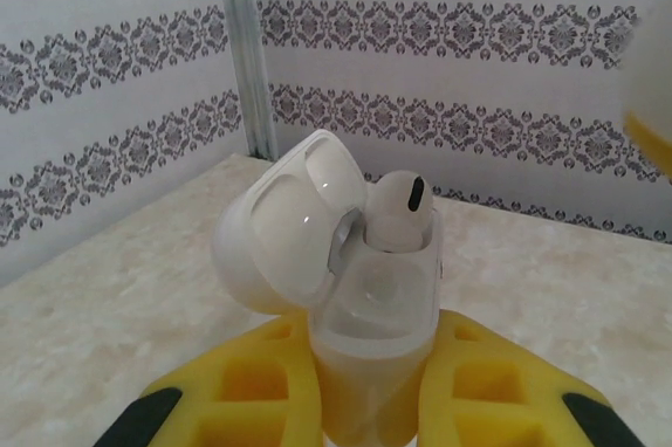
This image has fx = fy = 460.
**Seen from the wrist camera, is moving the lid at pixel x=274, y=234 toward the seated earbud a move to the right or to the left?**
Right.

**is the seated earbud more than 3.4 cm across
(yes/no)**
No.

